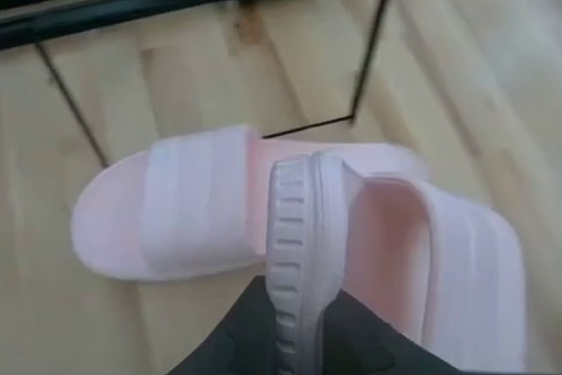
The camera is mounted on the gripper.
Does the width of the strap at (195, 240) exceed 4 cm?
yes
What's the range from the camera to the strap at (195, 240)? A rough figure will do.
10 in or so.
